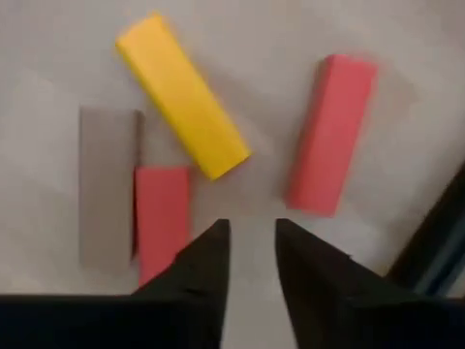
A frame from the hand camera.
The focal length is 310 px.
- How far would the fingers have to move in a straight line to touch the yellow block @ column 182, row 94 in centimetres? Just the number.
= 6.8
- the tan block @ column 108, row 184 relative to the jaws, all three axes please
Give it in centimetres. Just the number. Count right and down and forward as positive.
= -6.4, -0.2, +3.6
- What distance is the shorter red block @ column 162, row 218 from the robot's fingertips in centimetres? Just the number.
= 5.5
